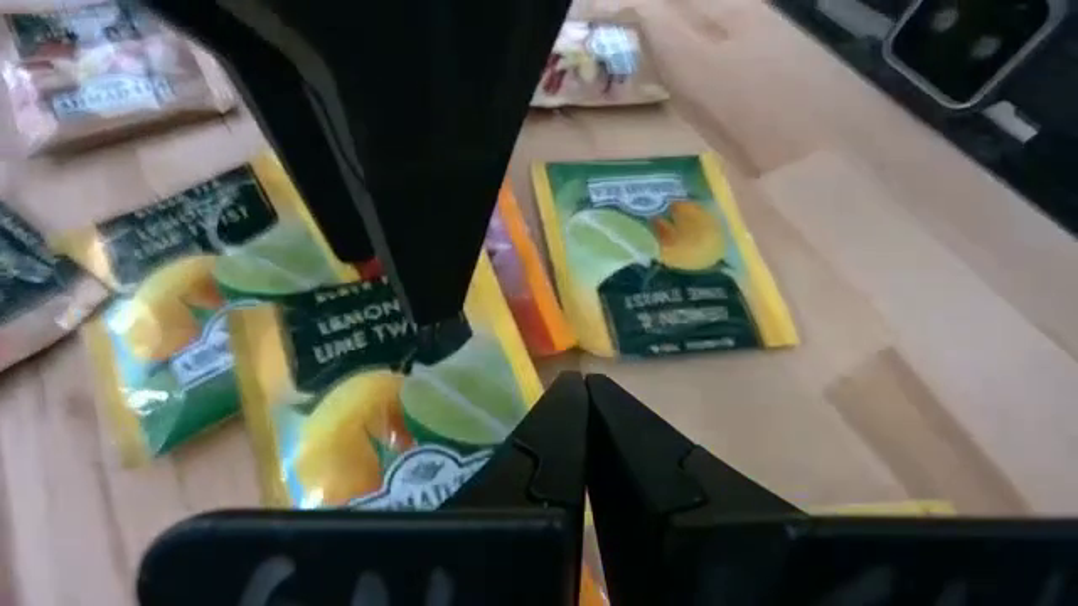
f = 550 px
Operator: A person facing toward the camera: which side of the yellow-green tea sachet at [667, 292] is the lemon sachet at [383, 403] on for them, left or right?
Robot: right
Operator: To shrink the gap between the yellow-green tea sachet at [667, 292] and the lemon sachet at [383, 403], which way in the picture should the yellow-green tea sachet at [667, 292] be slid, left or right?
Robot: left
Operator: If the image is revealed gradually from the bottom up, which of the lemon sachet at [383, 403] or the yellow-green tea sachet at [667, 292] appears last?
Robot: the yellow-green tea sachet
